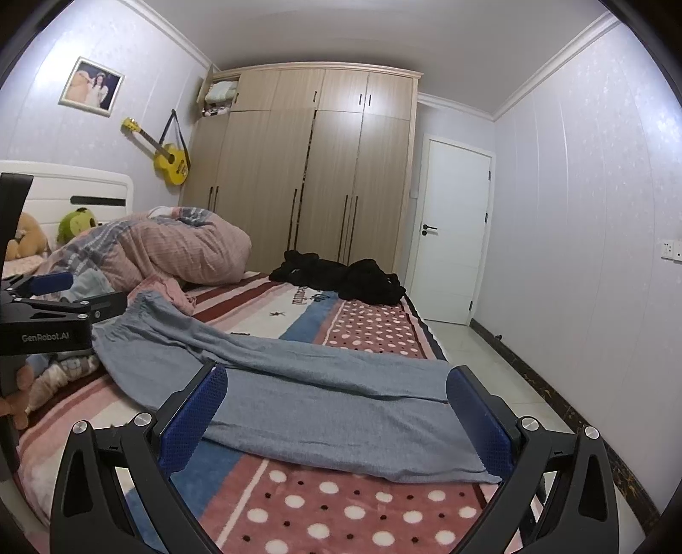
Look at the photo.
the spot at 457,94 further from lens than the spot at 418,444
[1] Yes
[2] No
1
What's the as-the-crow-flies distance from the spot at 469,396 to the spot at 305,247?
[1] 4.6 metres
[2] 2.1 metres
2
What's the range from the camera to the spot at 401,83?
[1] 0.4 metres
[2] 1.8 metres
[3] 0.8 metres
2
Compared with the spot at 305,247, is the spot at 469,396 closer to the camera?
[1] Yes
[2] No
1
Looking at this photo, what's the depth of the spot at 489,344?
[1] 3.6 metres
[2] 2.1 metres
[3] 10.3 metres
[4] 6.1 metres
2
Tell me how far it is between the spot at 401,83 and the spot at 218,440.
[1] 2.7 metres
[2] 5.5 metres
1
